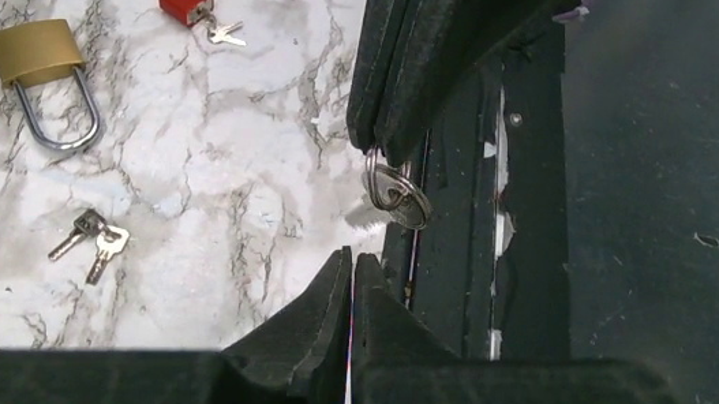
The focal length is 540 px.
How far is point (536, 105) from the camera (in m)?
0.491
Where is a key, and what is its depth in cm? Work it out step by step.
Location: (90, 221)
Edge pixels: (54, 260), (99, 215)
Size in pixels = sqrt((99 - 54)^2 + (260 - 215)^2) = 64 px
Physical size ≈ 4.0 cm
Distance = focal length * physical size / size in pixels = 540 * 4.0 / 64 = 33.8 cm
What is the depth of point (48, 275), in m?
0.344
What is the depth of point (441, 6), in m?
0.097
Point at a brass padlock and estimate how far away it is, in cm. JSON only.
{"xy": [33, 53], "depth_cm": 39.2}
